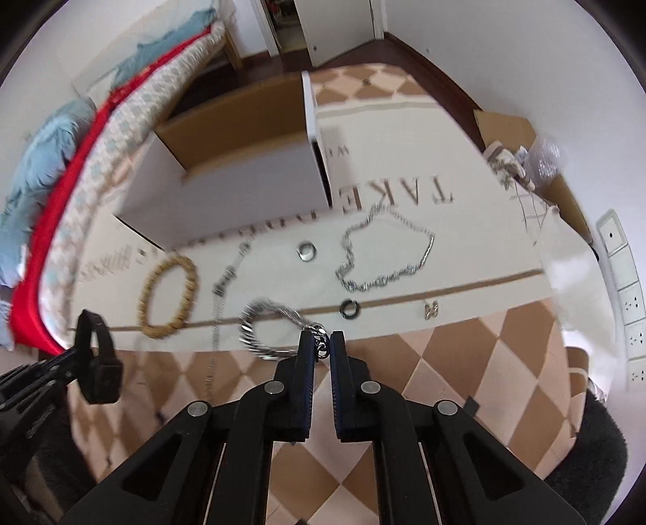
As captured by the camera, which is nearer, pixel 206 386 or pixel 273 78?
pixel 206 386

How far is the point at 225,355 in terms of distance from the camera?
170 mm

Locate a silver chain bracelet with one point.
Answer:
(263,327)

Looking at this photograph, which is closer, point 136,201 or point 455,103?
point 136,201

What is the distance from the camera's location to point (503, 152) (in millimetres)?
437

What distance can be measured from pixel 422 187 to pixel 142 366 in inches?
11.90

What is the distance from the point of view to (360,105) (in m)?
0.25

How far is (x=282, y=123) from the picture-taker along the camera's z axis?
230 millimetres

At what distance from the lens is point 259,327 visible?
17.4cm

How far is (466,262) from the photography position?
0.534 ft

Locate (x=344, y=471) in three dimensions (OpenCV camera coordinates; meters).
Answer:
(0.015, 0.131, 0.127)

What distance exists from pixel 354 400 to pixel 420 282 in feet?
0.38

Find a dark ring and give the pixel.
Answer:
[350, 309]

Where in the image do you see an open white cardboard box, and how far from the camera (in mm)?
(226, 189), 160 mm

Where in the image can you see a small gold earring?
(431,309)

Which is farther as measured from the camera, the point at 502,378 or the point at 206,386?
the point at 206,386

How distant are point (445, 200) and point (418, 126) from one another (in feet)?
0.35

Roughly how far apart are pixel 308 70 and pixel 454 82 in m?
0.89

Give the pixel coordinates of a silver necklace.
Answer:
[387, 252]

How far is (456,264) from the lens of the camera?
0.538 ft

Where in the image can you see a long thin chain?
(222,282)

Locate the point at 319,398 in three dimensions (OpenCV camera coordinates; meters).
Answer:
(-0.001, 0.081, 0.149)

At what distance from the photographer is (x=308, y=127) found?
13.8 centimetres
